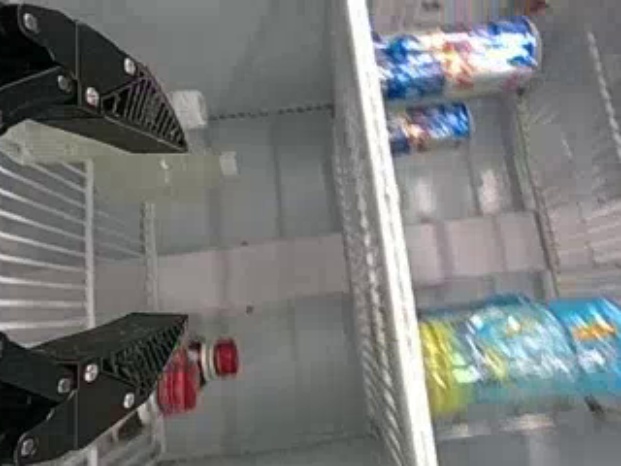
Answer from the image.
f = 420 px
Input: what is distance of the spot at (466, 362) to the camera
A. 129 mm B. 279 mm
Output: B
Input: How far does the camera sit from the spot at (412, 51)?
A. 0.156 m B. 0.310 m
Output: B
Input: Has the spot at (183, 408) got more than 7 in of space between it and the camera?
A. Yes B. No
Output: A
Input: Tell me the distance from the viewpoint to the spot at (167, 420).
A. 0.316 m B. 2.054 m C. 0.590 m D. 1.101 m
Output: C
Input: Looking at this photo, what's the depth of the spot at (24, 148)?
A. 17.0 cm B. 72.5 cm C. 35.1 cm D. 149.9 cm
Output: C
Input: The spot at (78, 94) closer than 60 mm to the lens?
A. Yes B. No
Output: B
